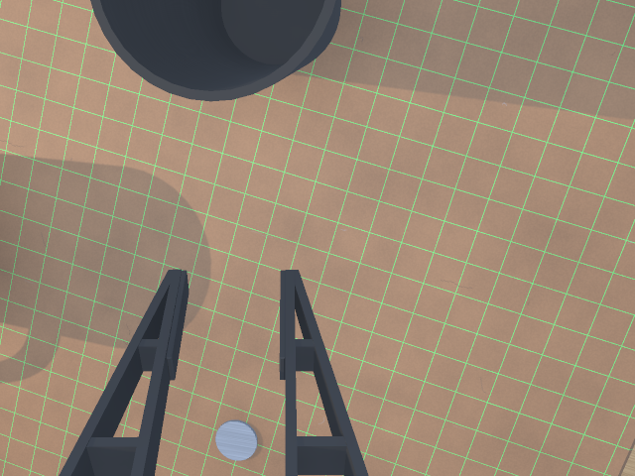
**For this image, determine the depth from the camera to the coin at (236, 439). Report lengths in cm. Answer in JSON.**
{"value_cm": 33}

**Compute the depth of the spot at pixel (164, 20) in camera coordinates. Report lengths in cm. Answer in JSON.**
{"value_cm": 24}

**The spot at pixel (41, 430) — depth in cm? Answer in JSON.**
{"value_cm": 35}

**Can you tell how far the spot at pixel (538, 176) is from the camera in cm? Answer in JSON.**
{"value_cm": 29}

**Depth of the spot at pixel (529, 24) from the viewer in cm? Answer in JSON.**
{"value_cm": 28}

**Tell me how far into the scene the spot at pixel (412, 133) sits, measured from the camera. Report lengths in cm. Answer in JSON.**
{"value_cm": 29}

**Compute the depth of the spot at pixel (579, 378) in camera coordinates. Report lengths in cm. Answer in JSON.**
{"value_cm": 30}

